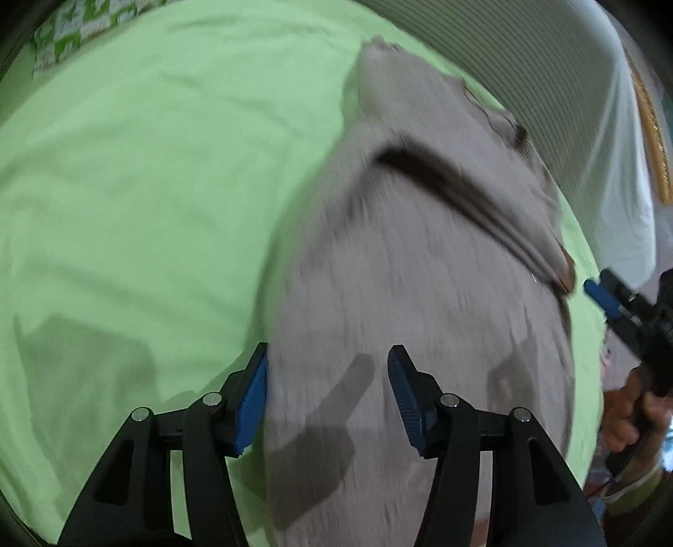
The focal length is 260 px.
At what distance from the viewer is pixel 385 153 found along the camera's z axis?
16.4cm

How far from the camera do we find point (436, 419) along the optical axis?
0.070 meters

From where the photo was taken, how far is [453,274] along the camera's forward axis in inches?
6.83

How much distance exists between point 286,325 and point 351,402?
5.1 cm

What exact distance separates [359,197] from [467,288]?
10.4 centimetres

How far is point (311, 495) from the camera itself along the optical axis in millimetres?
97

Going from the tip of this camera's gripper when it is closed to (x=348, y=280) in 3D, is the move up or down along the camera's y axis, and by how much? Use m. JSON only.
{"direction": "up", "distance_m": 0.036}

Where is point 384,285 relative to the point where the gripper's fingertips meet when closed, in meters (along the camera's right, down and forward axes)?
(0.031, -0.032, 0.018)

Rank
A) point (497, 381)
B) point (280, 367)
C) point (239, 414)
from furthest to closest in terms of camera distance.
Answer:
point (497, 381)
point (280, 367)
point (239, 414)

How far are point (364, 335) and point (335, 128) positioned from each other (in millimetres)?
141

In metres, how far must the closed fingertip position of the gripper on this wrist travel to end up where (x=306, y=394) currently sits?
0.028

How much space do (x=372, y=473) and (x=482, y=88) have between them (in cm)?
51.4

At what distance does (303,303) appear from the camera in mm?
124

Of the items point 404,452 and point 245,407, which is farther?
point 404,452

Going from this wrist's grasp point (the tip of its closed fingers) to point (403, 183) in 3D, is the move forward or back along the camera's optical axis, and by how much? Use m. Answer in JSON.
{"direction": "forward", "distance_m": 0.045}

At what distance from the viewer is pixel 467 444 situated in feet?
0.176

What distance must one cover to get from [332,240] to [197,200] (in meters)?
0.076

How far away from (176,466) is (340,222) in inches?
6.29

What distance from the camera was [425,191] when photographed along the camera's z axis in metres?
0.183

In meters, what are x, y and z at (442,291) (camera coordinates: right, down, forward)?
(0.075, 0.007, 0.166)

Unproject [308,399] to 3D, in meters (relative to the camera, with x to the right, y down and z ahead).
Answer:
(-0.011, 0.055, 0.113)

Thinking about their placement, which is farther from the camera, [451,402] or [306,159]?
[306,159]

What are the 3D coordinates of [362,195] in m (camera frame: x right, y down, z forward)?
(0.020, -0.055, 0.157)

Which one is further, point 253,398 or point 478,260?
point 478,260

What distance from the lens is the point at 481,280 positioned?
18.6 cm

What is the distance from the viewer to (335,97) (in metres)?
0.167

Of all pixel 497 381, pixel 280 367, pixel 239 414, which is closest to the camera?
pixel 239 414
